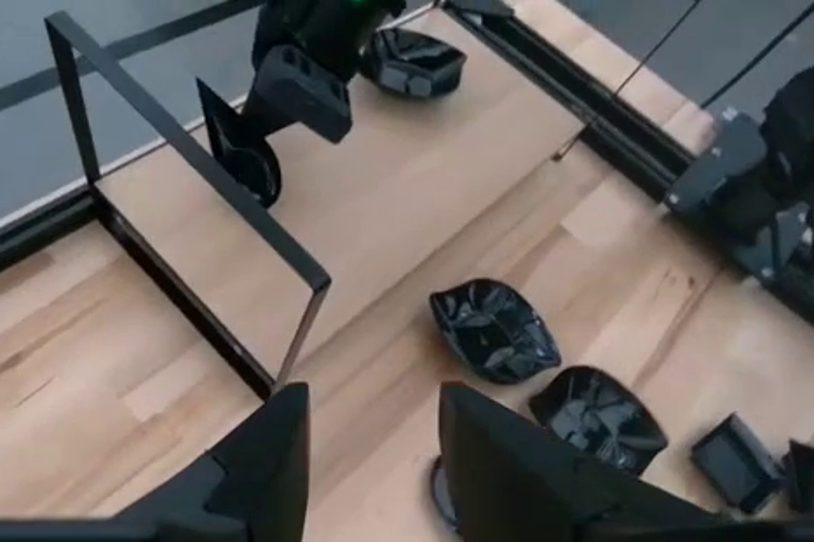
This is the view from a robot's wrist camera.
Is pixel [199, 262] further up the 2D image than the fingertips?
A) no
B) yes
B) yes
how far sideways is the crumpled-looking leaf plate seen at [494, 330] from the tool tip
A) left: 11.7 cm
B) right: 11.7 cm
B) right: 11.7 cm
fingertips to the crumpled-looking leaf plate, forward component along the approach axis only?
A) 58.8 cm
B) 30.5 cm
B) 30.5 cm
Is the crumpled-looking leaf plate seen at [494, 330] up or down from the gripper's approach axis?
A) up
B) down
B) down
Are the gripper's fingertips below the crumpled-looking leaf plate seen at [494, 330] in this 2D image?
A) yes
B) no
A) yes
